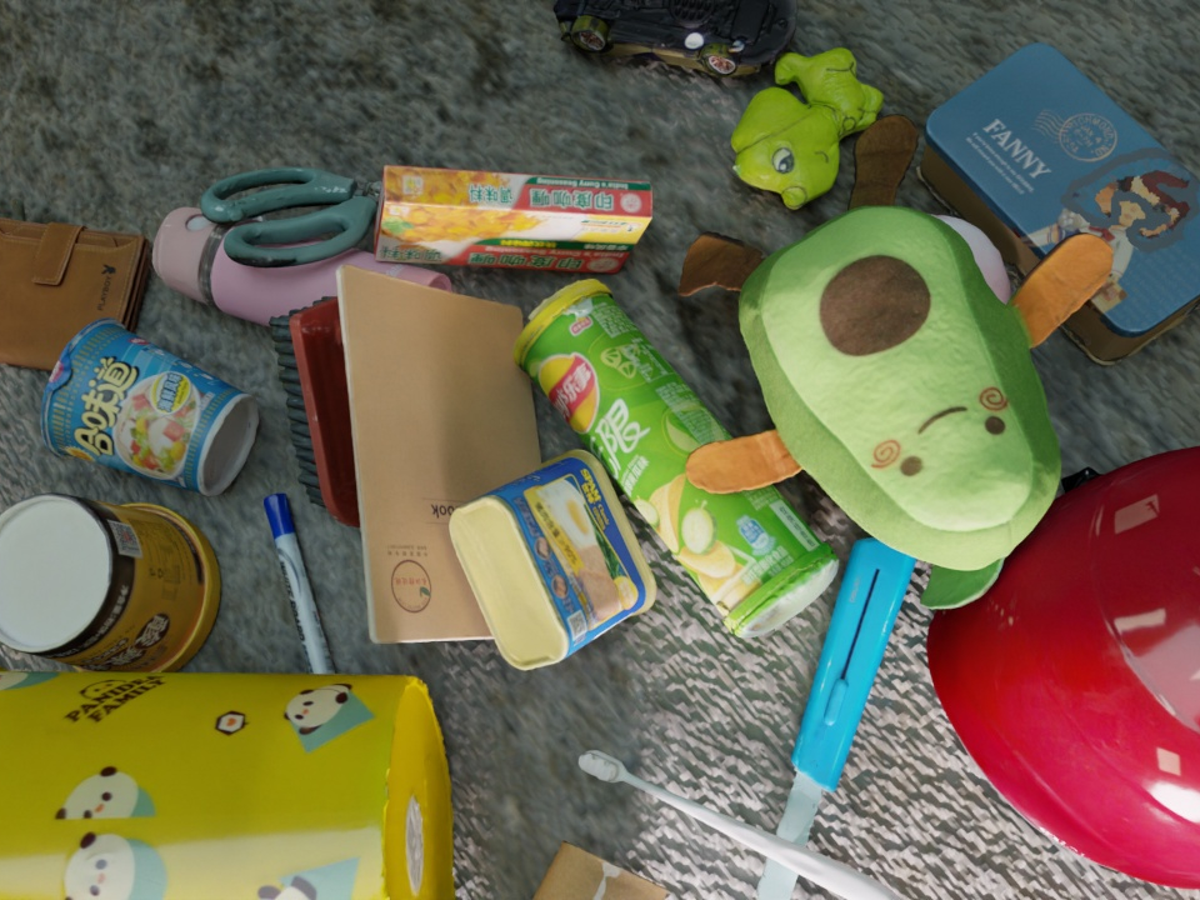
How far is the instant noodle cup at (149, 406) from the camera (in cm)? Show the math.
Opposite edges: (52, 370), (243, 465)
Physical span: about 13.8 cm
Span in pixels = sqrt((243 - 52)^2 + (465 - 370)^2) = 213 px
Focal length: about 1150 px
Distance from the camera = focal length * physical span / span in pixels = 1150 * 13.8 / 213 = 74.5 cm
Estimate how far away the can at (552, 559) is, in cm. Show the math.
Opposite edges: (509, 482), (585, 646)
Physical span: about 10.0 cm
Span in pixels = sqrt((585 - 509)^2 + (646 - 482)^2) = 181 px
Distance from the camera = focal length * physical span / span in pixels = 1150 * 10.0 / 181 = 63.5 cm
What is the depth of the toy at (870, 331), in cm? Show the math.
Opposite edges: (680, 277), (1060, 477)
Physical span: about 21.8 cm
Span in pixels = sqrt((1060 - 680)^2 + (477 - 277)^2) = 429 px
Distance from the camera = focal length * physical span / span in pixels = 1150 * 21.8 / 429 = 58.4 cm
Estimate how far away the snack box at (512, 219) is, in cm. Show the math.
Opposite edges: (378, 210), (647, 228)
Physical span: about 16.1 cm
Span in pixels = sqrt((647 - 378)^2 + (228 - 210)^2) = 270 px
Distance from the camera = focal length * physical span / span in pixels = 1150 * 16.1 / 270 = 68.6 cm
